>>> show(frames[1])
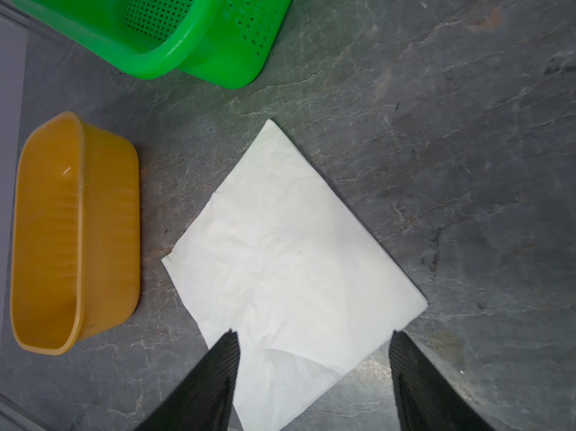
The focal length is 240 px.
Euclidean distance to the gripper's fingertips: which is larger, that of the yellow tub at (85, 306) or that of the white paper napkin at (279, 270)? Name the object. yellow tub
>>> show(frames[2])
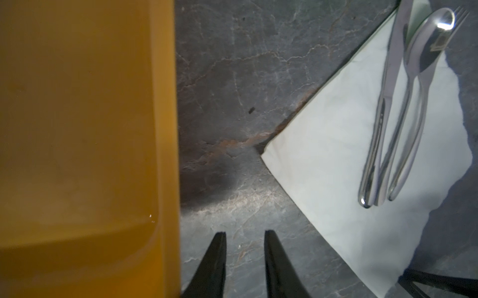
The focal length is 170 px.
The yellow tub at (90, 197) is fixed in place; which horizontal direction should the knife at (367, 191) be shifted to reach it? left
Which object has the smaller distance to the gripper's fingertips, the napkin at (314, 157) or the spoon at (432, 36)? napkin
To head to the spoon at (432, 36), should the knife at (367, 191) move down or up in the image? up
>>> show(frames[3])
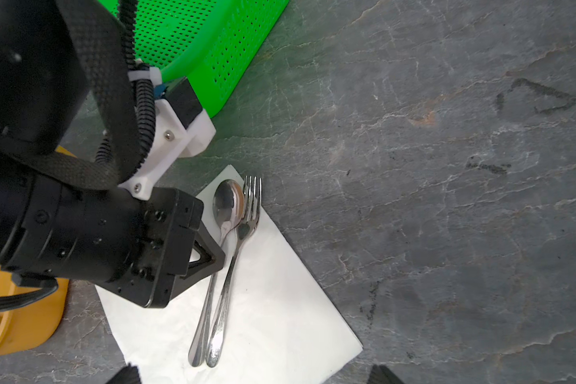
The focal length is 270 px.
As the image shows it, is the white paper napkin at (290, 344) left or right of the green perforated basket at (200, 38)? right
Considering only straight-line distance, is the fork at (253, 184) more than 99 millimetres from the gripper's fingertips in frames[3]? yes
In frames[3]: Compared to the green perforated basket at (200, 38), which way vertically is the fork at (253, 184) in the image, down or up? down
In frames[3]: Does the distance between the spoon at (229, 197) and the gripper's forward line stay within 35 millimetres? yes
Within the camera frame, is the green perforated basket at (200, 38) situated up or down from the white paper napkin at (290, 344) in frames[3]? up
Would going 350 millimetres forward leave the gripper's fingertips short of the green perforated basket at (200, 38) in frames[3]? no
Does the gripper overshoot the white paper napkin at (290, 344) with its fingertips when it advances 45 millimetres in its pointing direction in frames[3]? no
